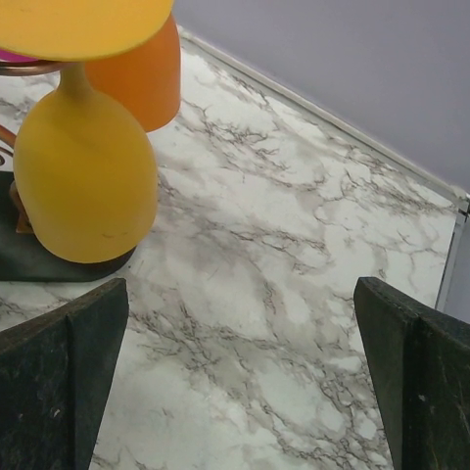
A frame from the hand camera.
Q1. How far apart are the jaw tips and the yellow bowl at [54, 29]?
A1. ~10.4 centimetres

